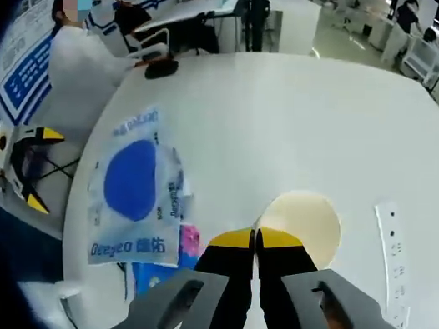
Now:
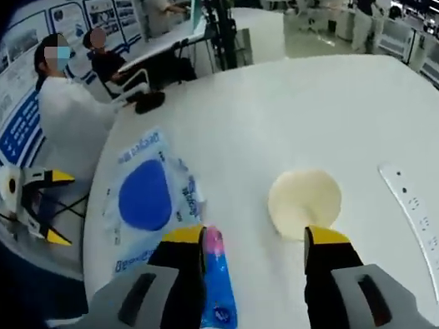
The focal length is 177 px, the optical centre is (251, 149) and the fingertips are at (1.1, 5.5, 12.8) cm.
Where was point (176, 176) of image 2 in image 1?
[166, 167]
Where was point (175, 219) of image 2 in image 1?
[155, 215]
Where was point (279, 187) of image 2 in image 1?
[275, 208]
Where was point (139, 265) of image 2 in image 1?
[114, 255]
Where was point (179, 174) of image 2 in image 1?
[169, 165]
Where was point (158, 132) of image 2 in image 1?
[158, 111]
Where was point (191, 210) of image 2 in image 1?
[173, 210]
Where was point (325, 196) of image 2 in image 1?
[323, 229]
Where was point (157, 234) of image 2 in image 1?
[135, 226]
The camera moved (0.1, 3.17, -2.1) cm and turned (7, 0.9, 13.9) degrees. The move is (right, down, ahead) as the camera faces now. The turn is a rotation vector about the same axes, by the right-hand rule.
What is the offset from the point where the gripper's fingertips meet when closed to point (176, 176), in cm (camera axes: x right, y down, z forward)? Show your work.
Match in image 1: (166, 167)
Lens distortion: small
Corrected for the turn = (166, 167) rotated by (-7, -0.9, -13.9) degrees = (170, 210)
Parallax in y = 210 − 176 = 34 px
Pixels from centre = 210 − 149 = 61 px
Depth = (focal length × move down − pixels from centre × move ahead) ÷ parallax = (177 × 3.17 − 61 × (-2.1)) ÷ 34 = (561.09 − (-128.1)) ÷ 34 = 689.19 ÷ 34 = 20.3 cm
Right of the camera ≈ -9.3 cm
Down from the camera ≈ 3.4 cm
Offset = (right, down, depth) − fingertips = (-9.3, 3.4, 20.3) − (1.1, 5.5, 12.8) = (-10.4, -2.1, 7.5) cm
Between the fingers? no
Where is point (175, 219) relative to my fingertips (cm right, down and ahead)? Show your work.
Match in image 1: (155, 215)
Lens distortion: too large to triangulate
Estimated depth ≈ 15.3 cm
Right of the camera ≈ -7.5 cm
Down from the camera ≈ 6.9 cm
Offset = (right, down, depth) − fingertips = (-7.5, 6.9, 15.3) − (1.1, 5.5, 12.8) = (-8.6, 1.4, 2.5) cm
Between the fingers? no
